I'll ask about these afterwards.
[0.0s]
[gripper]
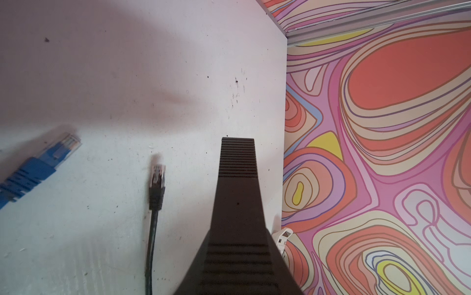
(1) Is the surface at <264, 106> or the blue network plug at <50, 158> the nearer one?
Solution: the blue network plug at <50, 158>
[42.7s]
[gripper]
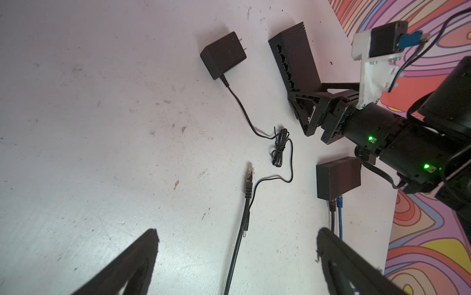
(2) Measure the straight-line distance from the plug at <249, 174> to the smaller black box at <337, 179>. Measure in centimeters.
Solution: approx. 21.4 cm
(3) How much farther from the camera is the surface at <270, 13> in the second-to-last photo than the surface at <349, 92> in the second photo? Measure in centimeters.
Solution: 17.7 cm
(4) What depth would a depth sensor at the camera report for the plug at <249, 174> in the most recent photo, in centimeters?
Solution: approx. 25.9 cm
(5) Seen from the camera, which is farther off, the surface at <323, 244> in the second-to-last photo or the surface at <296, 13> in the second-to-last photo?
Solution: the surface at <323, 244> in the second-to-last photo
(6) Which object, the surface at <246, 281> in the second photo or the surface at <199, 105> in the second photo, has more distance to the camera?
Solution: the surface at <246, 281> in the second photo
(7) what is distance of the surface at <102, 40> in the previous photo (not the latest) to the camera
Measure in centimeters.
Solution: approx. 13.1 cm
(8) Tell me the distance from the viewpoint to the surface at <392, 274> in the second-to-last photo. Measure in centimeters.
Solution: approx. 51.6 cm
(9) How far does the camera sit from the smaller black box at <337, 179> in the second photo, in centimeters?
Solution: approx. 34.9 cm
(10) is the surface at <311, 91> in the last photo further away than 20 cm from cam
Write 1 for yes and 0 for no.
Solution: 1
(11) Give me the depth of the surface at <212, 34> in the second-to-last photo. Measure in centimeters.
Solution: approx. 23.5 cm
